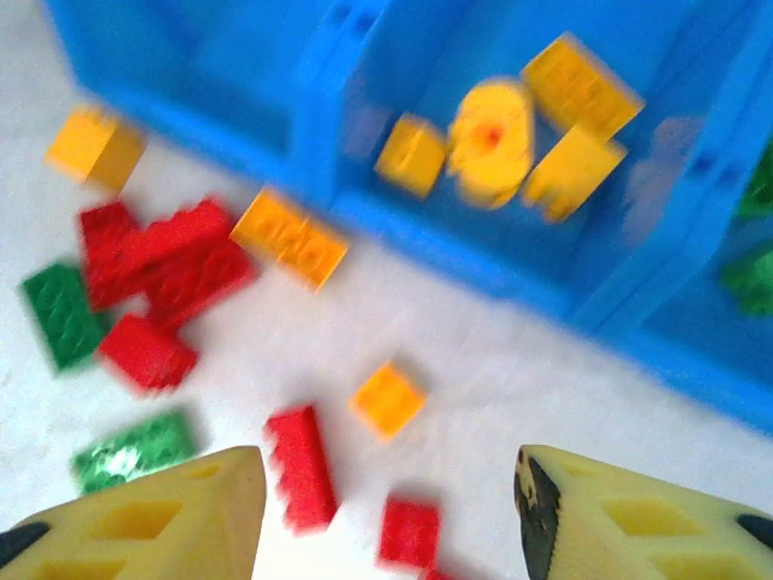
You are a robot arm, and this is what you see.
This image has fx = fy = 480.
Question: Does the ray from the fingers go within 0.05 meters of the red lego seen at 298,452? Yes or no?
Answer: No.

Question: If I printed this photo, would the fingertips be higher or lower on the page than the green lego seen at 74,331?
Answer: Lower.

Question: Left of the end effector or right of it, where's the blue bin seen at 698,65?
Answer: Right.

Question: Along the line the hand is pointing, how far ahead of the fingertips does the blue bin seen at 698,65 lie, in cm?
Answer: 17.7 centimeters.

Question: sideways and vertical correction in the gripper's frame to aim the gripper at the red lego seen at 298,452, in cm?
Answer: Left by 4.6 centimeters / down by 11.6 centimeters.

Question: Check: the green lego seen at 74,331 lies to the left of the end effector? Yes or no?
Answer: Yes.

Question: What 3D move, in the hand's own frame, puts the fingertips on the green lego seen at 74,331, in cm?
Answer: Left by 18.6 centimeters / down by 7.3 centimeters / forward by 17.3 centimeters.

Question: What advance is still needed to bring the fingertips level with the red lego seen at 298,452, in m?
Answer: 0.121 meters.

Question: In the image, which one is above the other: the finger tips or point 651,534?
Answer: The finger tips.

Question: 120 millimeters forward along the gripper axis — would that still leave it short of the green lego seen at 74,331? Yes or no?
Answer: Yes.

